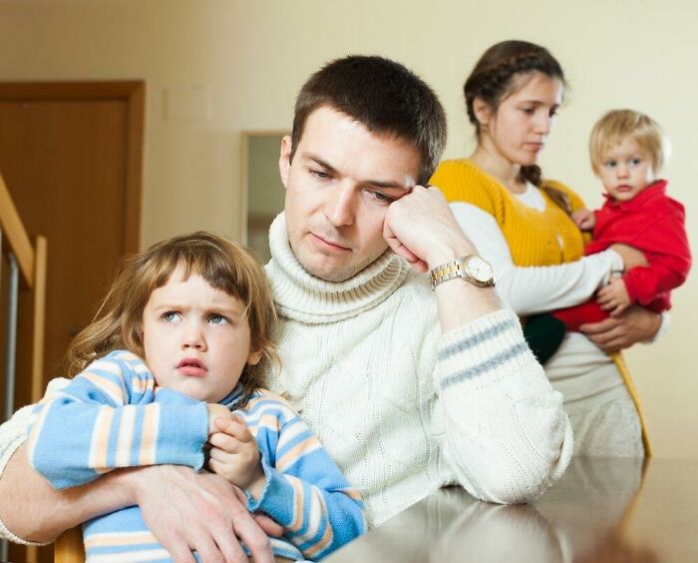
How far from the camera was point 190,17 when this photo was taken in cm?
483

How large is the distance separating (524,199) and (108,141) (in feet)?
10.6

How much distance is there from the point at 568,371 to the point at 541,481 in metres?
1.03

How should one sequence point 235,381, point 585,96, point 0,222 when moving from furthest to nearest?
1. point 585,96
2. point 0,222
3. point 235,381

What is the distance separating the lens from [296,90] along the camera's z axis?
466 centimetres

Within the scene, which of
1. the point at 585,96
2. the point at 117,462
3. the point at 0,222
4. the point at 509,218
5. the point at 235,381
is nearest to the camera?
the point at 117,462

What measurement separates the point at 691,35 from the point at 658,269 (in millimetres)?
2549

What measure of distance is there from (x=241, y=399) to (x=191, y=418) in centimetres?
21

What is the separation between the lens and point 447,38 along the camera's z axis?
14.9 feet

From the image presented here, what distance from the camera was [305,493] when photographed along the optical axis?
42.6 inches

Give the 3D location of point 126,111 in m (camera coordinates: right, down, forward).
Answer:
(-1.21, -0.92, 4.88)

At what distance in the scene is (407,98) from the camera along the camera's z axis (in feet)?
4.30

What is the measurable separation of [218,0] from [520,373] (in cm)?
411

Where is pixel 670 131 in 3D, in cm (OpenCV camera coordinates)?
(154, -72, 431)

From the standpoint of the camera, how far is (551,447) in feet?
3.76

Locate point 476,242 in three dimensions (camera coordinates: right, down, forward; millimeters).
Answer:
(282, -87, 2002)

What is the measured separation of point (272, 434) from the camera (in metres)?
1.16

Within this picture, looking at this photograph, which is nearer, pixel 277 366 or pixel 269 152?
pixel 277 366

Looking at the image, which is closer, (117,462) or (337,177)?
(117,462)

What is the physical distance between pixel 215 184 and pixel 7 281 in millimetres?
1139

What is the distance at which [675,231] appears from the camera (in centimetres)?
236

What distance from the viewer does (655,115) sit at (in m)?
4.32
